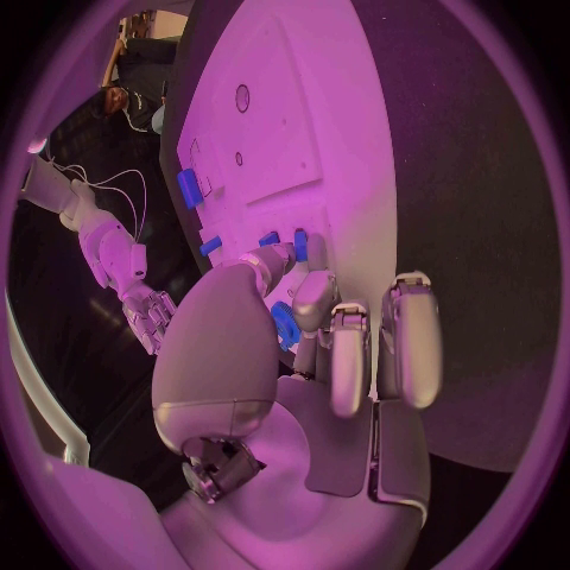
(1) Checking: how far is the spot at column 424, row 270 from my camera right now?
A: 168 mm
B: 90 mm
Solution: B
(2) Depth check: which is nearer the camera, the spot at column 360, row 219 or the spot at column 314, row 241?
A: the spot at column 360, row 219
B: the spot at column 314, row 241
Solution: A
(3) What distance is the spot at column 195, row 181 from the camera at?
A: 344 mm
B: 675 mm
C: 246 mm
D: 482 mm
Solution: C
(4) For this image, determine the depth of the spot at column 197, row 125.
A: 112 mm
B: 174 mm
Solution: B
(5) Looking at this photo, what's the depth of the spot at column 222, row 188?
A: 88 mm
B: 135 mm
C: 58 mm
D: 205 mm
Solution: D
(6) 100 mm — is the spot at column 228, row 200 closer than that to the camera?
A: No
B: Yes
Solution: A
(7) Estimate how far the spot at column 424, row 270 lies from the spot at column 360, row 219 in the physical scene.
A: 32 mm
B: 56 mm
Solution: B
